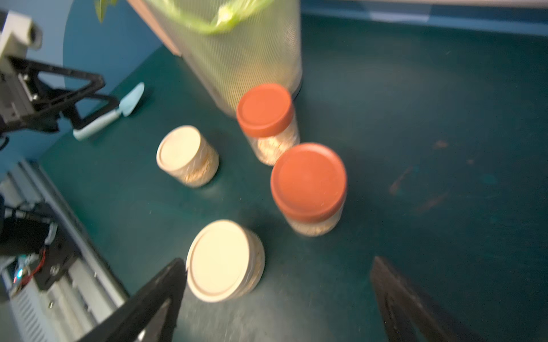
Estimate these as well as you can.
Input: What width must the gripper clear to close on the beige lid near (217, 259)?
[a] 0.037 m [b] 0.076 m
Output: b
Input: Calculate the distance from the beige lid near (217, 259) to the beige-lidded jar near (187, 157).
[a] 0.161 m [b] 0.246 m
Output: a
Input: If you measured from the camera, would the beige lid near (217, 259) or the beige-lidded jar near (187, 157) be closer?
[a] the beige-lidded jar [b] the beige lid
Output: b
